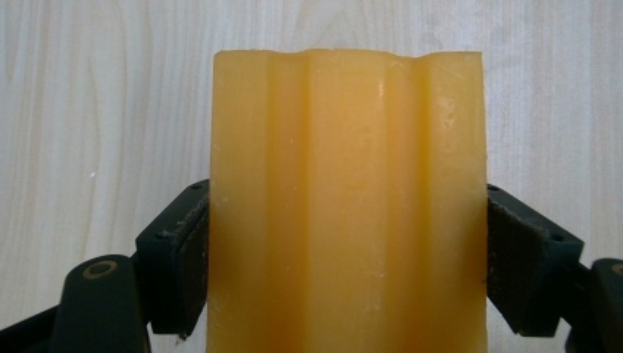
Camera-to-surface at [520, 297] range in m? Tell me briefly.
Answer:
Close to 0.070m.
Please estimate how far the surface at [520, 297] lies from the block at pixel [346, 161]. In m, please. Answer in a sentence.
Answer:
It comes to 0.049m.
Distance of the surface at [400, 153] from camera < 0.05m? Yes or no?
Answer:
No
In terms of distance from the camera, does the block at pixel [346, 161] exceed the surface at [22, 46]? Yes or no?
Answer:
No
please estimate depth for the surface at [269, 193]
In m, please. Tell me briefly.
Answer:
Roughly 0.074m from the viewpoint.
Given the surface at [118, 33] and the surface at [346, 59], return the one closer to the camera. Tell me briefly.
Answer:
the surface at [346, 59]
